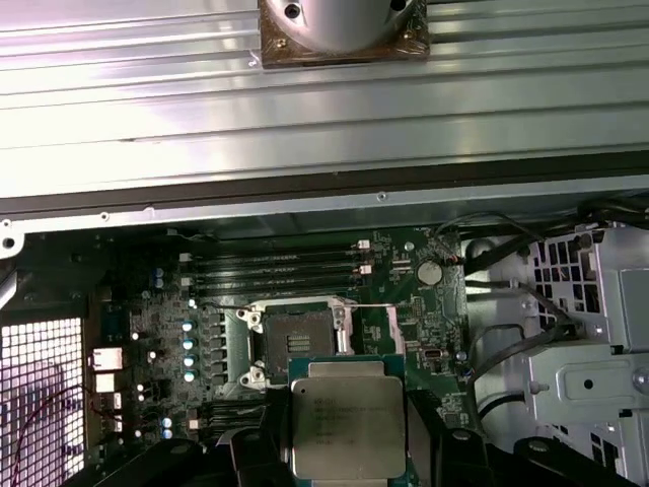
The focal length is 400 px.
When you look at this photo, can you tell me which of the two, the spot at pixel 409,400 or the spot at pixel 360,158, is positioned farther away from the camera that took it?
spot at pixel 360,158
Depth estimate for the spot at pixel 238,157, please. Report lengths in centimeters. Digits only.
37.8
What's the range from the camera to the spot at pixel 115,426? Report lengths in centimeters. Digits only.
31.9
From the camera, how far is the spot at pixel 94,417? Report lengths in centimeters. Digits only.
30.9
